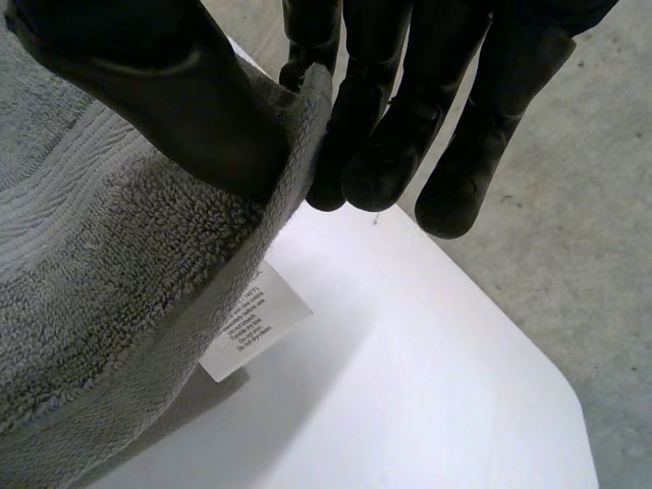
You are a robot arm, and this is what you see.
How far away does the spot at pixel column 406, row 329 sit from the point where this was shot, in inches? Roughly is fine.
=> 13 in
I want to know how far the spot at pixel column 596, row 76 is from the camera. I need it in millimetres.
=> 438 mm
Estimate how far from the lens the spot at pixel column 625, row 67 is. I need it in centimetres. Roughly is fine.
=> 43 cm
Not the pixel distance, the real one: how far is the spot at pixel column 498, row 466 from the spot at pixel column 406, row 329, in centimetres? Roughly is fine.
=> 11 cm
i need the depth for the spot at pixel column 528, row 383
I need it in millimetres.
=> 419 mm
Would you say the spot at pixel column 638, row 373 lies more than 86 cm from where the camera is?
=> no
